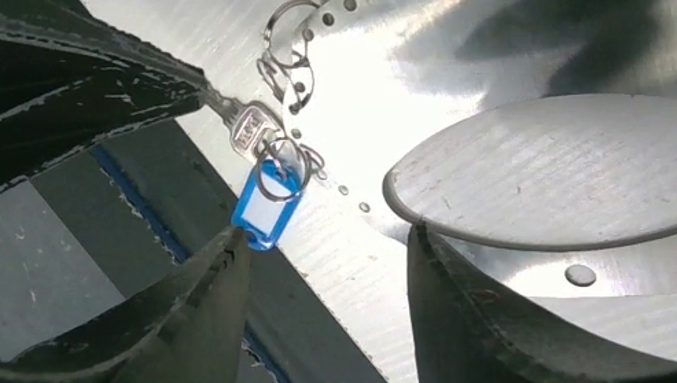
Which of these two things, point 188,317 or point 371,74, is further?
point 371,74

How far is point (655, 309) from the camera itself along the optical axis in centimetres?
18.3

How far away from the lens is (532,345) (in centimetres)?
7.7

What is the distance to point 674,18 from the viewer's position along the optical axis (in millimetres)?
143

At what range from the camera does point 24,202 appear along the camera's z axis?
33.9cm

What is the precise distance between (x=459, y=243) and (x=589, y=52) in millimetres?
78

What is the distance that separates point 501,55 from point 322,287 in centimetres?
12.7

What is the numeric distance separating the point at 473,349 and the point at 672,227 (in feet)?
0.382

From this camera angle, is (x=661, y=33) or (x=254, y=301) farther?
(x=254, y=301)

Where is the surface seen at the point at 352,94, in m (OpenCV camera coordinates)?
(0.005, -0.032, 0.196)

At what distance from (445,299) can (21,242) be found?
1.123ft

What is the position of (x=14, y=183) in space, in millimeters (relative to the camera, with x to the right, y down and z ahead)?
(-79, -2, 142)

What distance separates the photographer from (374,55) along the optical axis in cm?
18.5

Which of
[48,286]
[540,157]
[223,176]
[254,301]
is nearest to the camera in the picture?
[540,157]

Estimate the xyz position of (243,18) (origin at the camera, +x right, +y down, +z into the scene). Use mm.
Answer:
(-33, -61, 205)

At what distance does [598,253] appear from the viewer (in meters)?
0.182

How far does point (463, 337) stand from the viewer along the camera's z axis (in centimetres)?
8.7

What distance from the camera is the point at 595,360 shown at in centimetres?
6.8

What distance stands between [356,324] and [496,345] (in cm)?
17.8

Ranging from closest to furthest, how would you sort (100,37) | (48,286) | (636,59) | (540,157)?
1. (100,37)
2. (636,59)
3. (540,157)
4. (48,286)

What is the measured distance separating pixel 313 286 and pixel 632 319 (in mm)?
121

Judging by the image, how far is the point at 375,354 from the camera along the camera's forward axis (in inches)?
10.03
